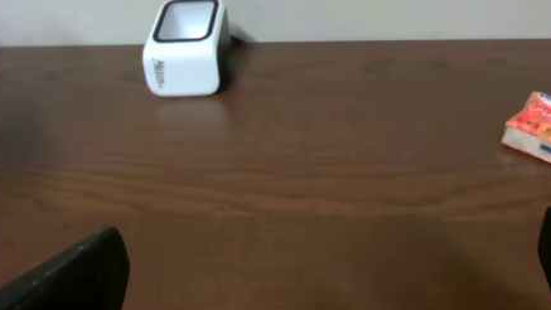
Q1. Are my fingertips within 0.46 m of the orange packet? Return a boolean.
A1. true

